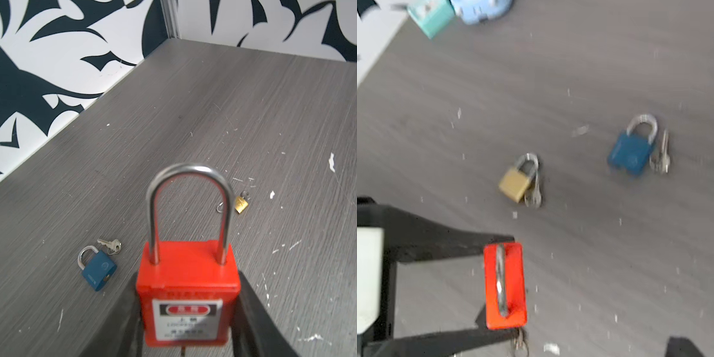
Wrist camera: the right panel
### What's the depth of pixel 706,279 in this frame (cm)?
38.9cm

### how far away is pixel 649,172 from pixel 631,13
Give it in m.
0.214m

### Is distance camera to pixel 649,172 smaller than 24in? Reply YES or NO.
YES

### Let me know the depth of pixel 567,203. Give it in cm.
47.4cm

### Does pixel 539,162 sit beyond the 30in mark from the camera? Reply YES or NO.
NO

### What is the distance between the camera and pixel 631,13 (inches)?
21.2in

